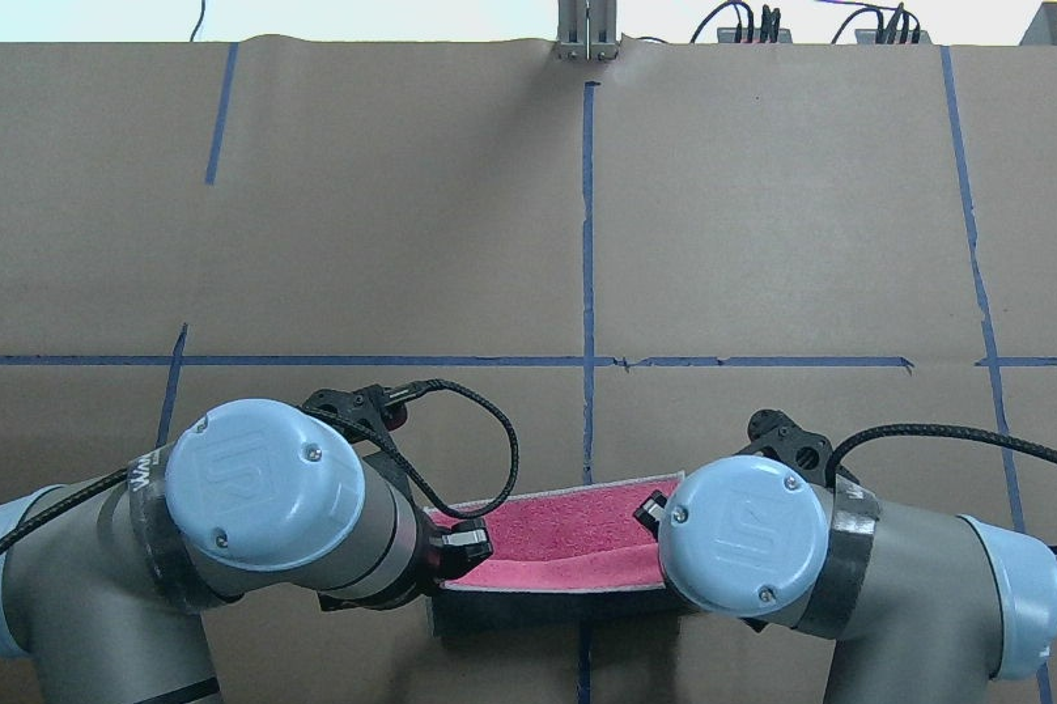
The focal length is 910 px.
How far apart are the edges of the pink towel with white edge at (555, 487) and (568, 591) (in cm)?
11.6
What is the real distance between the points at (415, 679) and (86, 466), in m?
0.38
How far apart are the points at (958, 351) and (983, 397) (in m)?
0.05
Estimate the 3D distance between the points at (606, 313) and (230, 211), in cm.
40.9
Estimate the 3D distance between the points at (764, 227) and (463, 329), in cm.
33.0
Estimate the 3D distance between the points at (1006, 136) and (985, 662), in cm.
75.8
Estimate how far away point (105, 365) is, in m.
0.89
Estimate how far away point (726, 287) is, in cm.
93.0
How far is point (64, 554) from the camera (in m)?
0.42
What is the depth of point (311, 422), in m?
0.42
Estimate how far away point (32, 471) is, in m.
0.85
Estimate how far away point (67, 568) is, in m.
0.42
